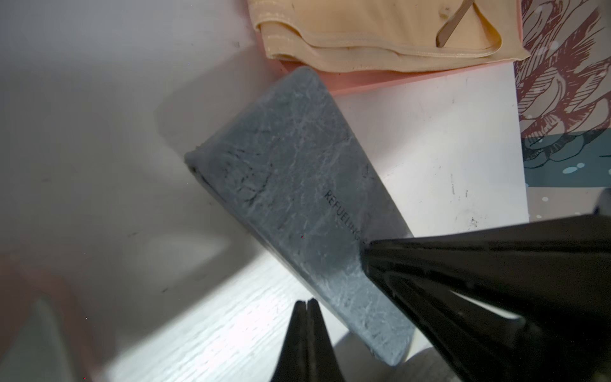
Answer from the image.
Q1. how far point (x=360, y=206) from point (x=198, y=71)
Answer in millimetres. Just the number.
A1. 98

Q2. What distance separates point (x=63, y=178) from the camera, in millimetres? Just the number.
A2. 77

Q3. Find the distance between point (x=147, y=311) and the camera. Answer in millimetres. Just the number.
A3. 92

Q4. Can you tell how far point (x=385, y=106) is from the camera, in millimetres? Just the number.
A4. 169

